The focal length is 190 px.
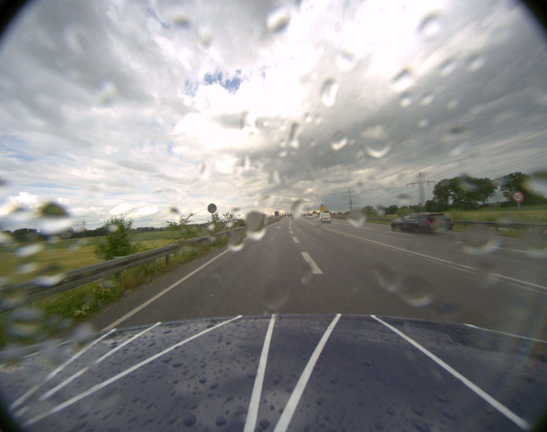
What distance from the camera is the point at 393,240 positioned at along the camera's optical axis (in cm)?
1122

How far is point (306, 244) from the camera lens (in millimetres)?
10847

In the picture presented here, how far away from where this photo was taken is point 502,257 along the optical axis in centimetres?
668

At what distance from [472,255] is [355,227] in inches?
537

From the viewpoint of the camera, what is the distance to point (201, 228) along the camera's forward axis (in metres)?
23.8

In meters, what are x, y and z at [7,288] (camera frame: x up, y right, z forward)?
(-6.14, -23.43, 16.86)

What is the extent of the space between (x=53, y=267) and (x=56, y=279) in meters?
7.93

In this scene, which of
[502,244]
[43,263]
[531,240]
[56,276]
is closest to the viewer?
[502,244]

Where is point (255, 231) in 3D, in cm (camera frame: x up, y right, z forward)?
(-150, -222, 2178)

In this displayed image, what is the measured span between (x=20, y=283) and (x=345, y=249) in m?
28.8

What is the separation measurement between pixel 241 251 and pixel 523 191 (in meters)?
16.1

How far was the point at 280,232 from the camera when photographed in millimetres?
19146

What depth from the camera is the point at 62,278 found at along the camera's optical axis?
20557 millimetres

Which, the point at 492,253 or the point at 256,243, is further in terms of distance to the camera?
the point at 256,243

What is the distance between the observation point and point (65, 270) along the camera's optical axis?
22.8 m

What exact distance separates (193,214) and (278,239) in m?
16.6

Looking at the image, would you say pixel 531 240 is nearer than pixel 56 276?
Yes

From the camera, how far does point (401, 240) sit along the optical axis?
1103 cm

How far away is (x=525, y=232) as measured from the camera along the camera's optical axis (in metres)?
10.6

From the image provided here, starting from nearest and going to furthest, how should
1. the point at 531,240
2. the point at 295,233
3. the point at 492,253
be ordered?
the point at 492,253 < the point at 531,240 < the point at 295,233

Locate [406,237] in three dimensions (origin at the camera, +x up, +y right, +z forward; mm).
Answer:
(-1218, 8432, 12236)

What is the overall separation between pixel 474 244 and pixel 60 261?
50.1 m

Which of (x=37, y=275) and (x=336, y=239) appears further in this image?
(x=37, y=275)
